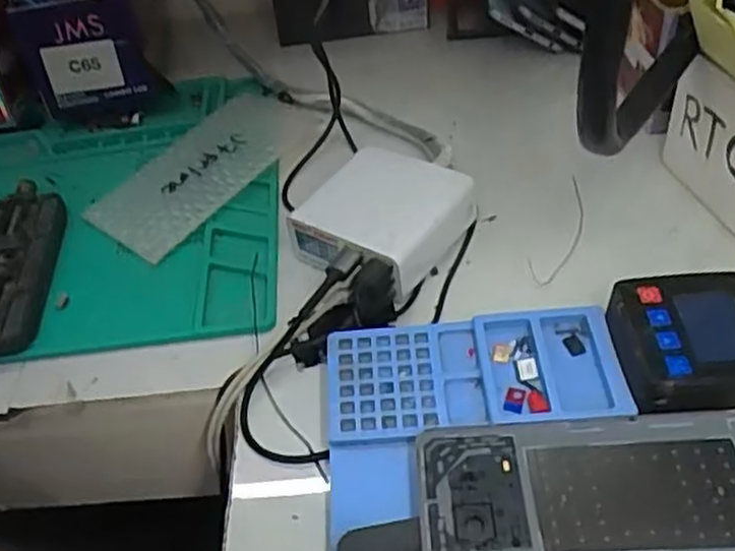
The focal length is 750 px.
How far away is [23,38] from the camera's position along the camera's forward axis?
0.599 m

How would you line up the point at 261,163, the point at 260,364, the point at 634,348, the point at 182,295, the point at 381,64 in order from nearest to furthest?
the point at 634,348 < the point at 260,364 < the point at 182,295 < the point at 261,163 < the point at 381,64

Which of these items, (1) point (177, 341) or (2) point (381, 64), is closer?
(1) point (177, 341)

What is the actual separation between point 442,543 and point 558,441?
0.075m

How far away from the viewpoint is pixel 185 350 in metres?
0.450

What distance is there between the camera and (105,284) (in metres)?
0.498

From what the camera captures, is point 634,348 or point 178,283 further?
point 178,283

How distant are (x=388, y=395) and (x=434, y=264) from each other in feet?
0.356

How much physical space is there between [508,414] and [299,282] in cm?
20.6

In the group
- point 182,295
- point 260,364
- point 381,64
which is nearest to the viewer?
point 260,364

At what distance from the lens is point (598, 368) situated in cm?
39.5

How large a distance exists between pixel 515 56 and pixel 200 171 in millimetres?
307

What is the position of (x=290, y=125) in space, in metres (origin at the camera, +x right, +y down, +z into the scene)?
(-0.061, -0.119, 0.594)

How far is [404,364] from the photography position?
1.321ft

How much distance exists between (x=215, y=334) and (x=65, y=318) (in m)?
0.106

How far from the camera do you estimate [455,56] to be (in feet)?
2.238

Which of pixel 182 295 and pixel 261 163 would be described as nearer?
pixel 182 295

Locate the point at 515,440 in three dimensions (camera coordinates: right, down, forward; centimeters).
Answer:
(6.9, 7.7, 35.7)

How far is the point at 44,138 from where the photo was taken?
0.624m

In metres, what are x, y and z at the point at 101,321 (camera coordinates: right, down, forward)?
(-0.170, 0.030, 0.470)

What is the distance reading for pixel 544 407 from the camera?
0.375m

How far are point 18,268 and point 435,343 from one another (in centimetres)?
29.0

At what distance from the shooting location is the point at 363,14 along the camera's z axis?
2.311 ft
